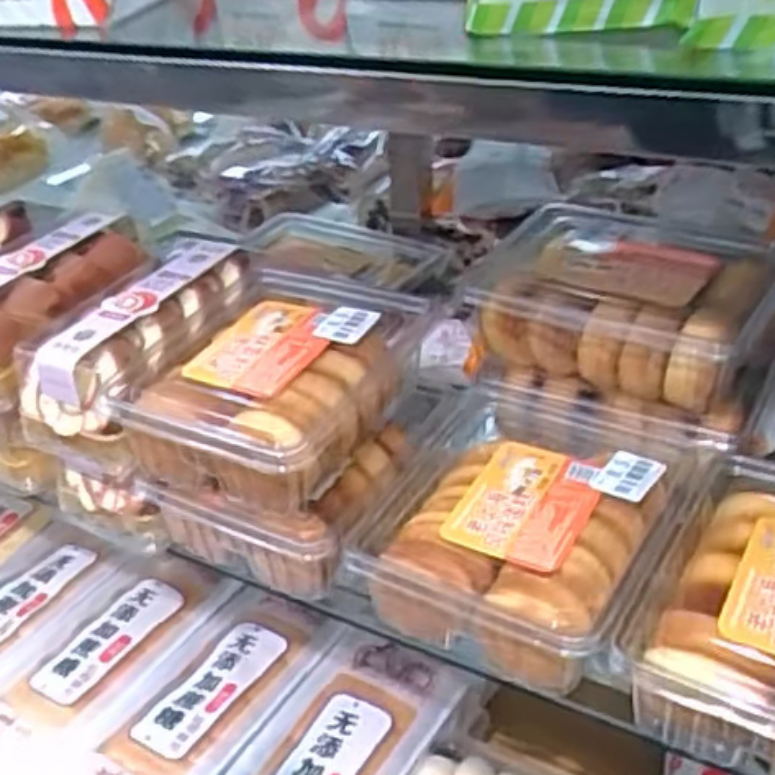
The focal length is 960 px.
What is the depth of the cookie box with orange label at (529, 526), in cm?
56.4
